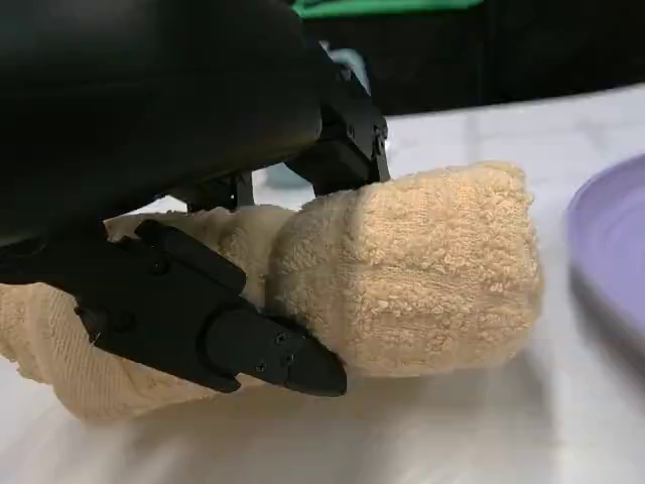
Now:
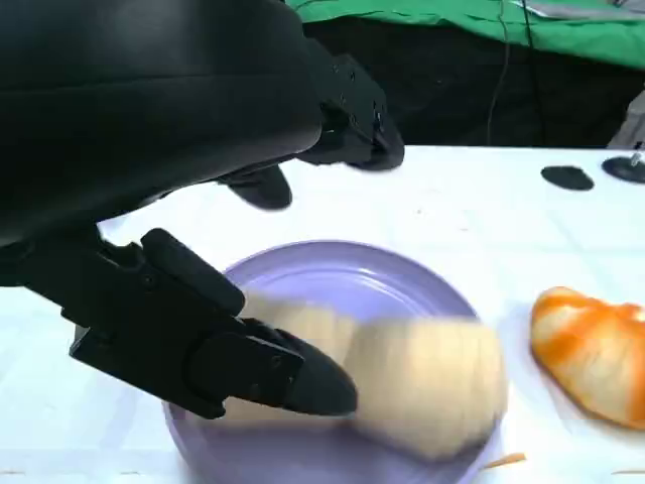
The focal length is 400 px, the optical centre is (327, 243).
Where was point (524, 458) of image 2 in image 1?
out of view
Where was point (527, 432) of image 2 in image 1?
out of view
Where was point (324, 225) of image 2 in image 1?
out of view
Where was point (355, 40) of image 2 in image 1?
out of view
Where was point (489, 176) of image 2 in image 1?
out of view
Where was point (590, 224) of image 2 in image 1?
out of view
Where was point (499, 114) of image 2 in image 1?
out of view
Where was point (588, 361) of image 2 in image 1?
out of view
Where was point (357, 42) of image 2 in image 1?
out of view
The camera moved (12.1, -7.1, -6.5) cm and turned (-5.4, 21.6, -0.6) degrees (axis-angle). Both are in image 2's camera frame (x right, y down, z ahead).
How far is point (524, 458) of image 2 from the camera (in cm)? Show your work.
Same point in image 1: out of view, so can't triangulate
Depth ≈ 21.4 cm
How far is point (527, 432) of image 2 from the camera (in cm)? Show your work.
Same point in image 1: out of view, so can't triangulate
Depth ≈ 22.6 cm
